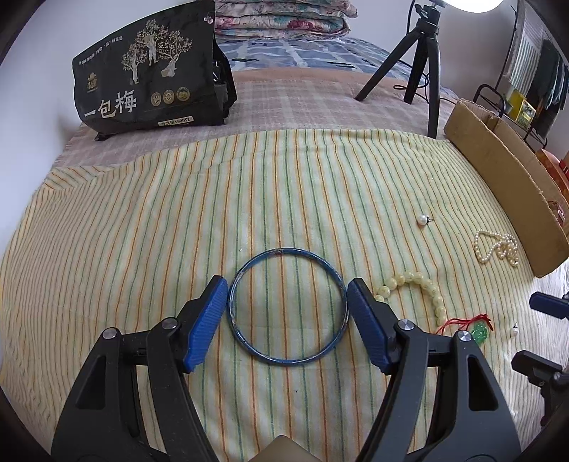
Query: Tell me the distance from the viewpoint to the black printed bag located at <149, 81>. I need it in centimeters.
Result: Its depth is about 17.0 cm.
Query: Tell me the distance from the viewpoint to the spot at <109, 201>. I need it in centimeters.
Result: Its depth is about 15.2 cm.
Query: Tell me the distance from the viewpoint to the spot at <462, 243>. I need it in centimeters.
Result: Its depth is about 14.1 cm.
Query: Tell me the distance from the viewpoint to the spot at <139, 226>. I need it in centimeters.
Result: Its depth is about 14.0 cm.
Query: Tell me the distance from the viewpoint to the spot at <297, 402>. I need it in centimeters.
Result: Its depth is about 8.7 cm.
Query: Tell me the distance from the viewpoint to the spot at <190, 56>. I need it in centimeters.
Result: Its depth is about 15.6 cm.
